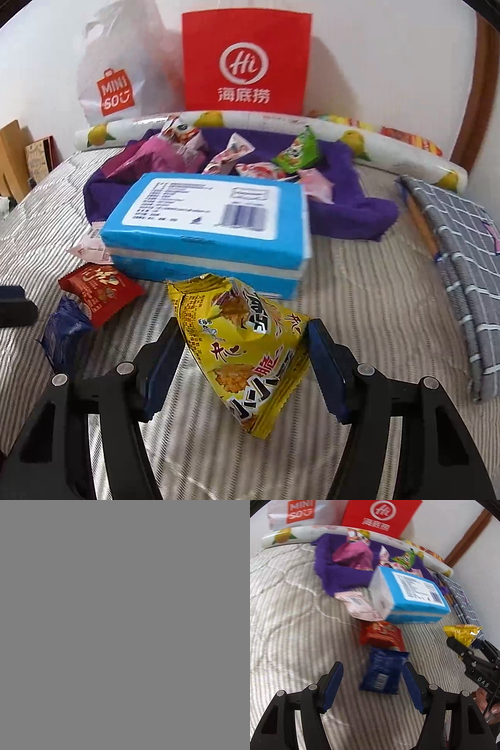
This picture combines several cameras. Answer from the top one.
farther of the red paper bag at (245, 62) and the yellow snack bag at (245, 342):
The red paper bag.
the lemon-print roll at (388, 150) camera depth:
35 cm.
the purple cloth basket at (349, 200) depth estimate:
25 cm.
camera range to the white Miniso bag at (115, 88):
34 cm.
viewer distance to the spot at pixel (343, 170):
30 cm.
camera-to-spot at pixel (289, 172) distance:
31 cm.
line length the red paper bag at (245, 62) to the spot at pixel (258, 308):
42 cm.
